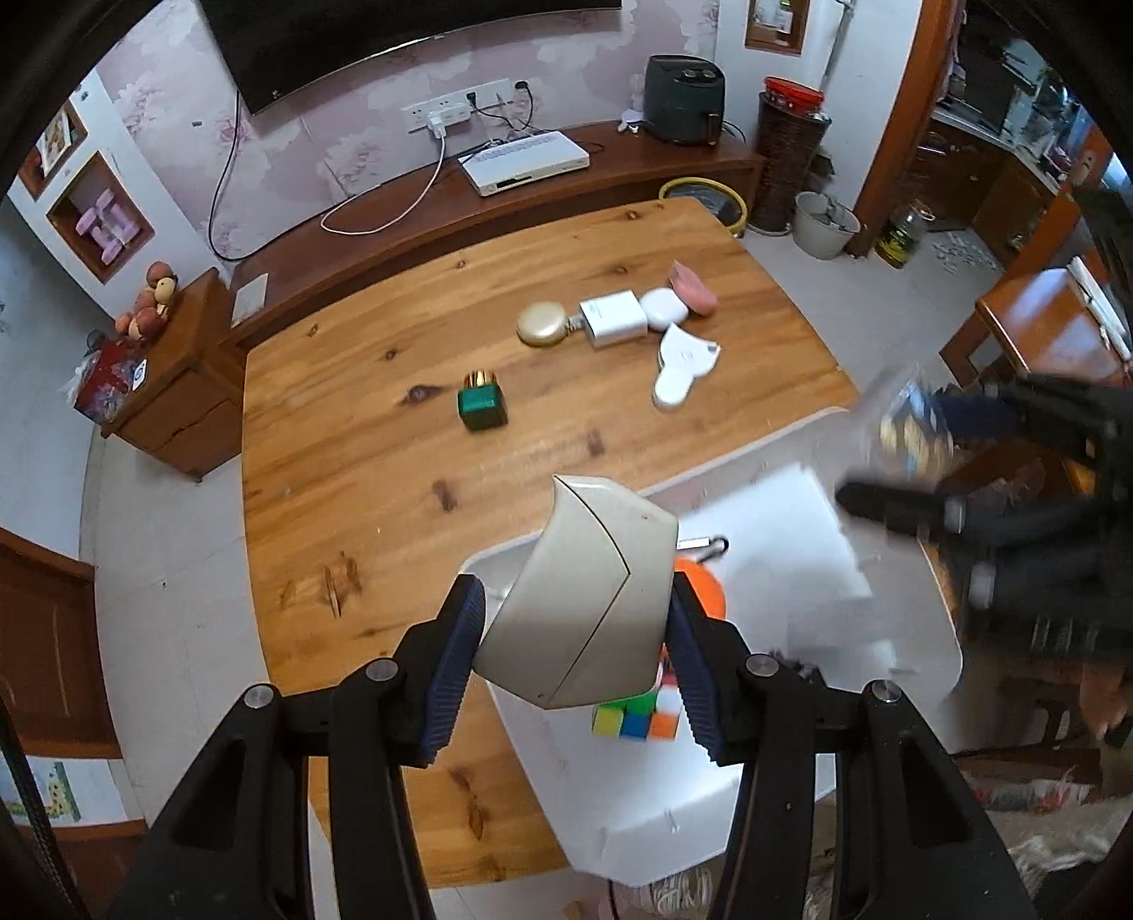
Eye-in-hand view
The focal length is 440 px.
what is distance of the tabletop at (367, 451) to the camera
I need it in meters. 0.382 meters
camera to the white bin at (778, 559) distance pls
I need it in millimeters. 322 millimeters
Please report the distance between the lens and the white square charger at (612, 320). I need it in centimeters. 38.7 centimeters
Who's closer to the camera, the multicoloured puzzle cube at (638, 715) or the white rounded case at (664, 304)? the multicoloured puzzle cube
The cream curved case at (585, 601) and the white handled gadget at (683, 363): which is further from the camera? the white handled gadget
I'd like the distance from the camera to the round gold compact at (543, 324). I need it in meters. 0.402 meters
